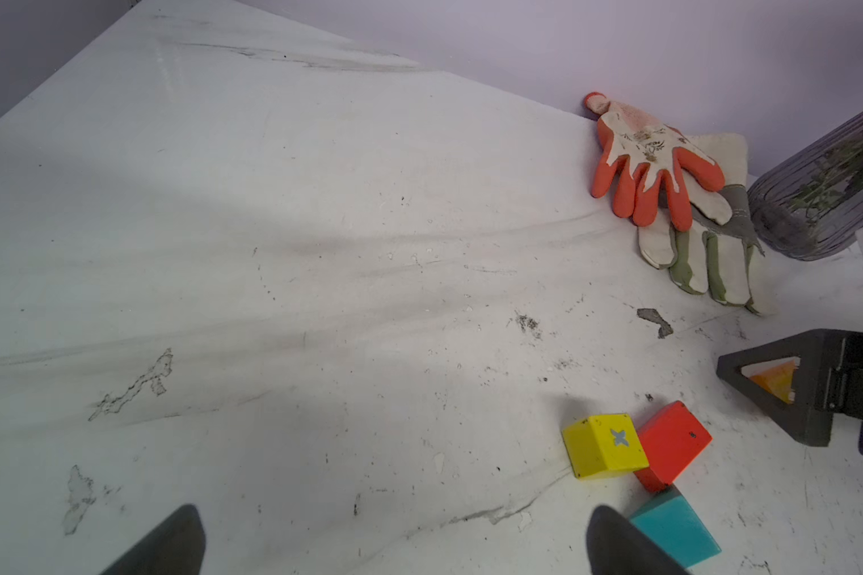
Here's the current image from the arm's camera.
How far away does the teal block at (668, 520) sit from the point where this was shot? 21.2 centimetres.
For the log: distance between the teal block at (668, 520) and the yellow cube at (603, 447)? 5.0 centimetres.
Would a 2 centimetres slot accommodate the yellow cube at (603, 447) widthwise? No.
